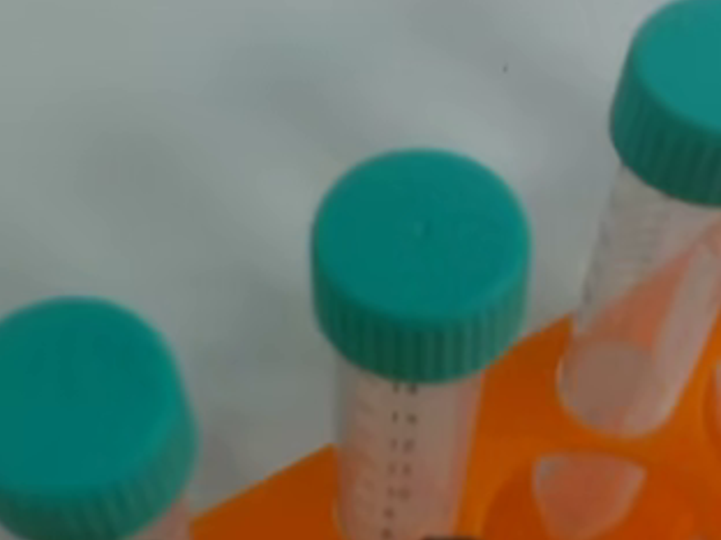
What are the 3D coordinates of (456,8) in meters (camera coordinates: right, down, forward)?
(0.023, -0.063, 0.341)

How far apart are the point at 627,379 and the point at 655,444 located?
13 millimetres

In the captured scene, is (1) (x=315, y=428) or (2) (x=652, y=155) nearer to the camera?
(2) (x=652, y=155)

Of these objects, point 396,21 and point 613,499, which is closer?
point 613,499

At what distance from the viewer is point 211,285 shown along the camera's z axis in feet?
0.954

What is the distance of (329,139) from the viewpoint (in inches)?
12.42

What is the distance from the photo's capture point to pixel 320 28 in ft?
1.103

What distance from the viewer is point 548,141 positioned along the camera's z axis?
1.038 ft

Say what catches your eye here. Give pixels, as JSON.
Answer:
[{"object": "back-row tubes", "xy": [419, 261]}]

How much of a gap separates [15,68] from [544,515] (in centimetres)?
18.3

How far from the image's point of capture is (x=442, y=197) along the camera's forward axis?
0.458ft

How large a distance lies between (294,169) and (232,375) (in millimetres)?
55

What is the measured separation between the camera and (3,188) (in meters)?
0.305

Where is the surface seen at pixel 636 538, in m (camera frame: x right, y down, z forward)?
(0.039, 0.038, 0.203)

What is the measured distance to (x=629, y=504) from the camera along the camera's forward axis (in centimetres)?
20.5

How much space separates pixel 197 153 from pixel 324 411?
72 millimetres

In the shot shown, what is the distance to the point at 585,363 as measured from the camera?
20.5 centimetres

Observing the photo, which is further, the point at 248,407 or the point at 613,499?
the point at 248,407
